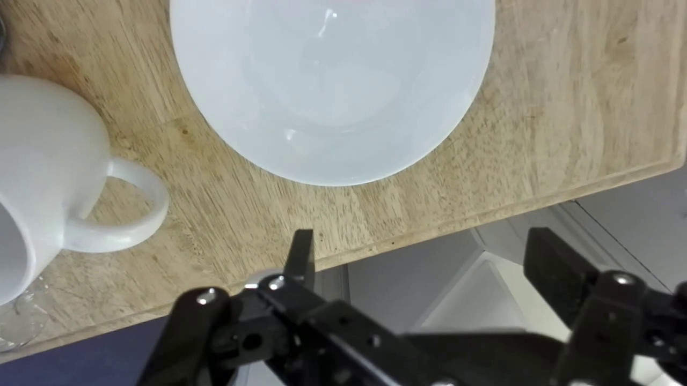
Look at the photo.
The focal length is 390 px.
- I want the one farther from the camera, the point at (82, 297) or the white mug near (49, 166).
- The point at (82, 297).
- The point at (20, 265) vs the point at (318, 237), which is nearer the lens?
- The point at (20, 265).
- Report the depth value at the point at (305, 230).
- 150 millimeters.
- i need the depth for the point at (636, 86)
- 247 millimeters.
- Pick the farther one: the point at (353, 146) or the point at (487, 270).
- The point at (487, 270).
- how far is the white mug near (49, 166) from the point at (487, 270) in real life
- 381 millimeters.
